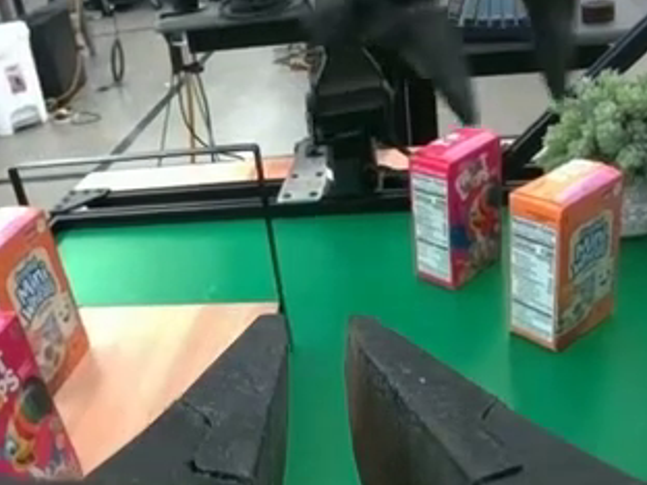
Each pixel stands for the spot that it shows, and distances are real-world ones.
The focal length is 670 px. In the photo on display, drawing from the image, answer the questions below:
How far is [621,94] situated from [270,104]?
10.580 ft

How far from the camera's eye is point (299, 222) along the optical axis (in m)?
0.750

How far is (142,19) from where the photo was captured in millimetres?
5754

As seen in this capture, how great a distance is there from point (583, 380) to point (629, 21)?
746mm

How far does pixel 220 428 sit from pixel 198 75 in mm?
1317

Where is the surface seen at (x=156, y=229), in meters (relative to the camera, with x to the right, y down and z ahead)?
(-0.197, -0.016, 0.776)

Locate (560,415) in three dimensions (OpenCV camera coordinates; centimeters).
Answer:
(15.6, 11.5, 46.6)

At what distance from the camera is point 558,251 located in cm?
47.5

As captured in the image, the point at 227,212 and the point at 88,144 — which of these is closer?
the point at 227,212

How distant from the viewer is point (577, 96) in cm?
63.1

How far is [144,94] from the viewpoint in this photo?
4436mm

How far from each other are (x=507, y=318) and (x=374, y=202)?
0.756ft

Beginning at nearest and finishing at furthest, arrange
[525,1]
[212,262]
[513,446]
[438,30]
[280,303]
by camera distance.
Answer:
1. [513,446]
2. [525,1]
3. [438,30]
4. [280,303]
5. [212,262]

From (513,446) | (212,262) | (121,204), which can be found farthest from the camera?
(121,204)

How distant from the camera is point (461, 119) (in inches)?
15.57

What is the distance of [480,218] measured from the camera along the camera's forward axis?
1.959ft

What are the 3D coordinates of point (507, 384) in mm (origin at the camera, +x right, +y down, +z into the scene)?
(130, 101, 498)

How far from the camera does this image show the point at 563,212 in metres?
0.464

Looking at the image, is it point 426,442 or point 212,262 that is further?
point 212,262

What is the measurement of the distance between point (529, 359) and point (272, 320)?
44.9cm

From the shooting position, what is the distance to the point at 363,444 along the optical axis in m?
0.093

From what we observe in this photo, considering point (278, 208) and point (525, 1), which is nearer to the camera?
point (525, 1)

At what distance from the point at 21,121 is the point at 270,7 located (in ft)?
11.888
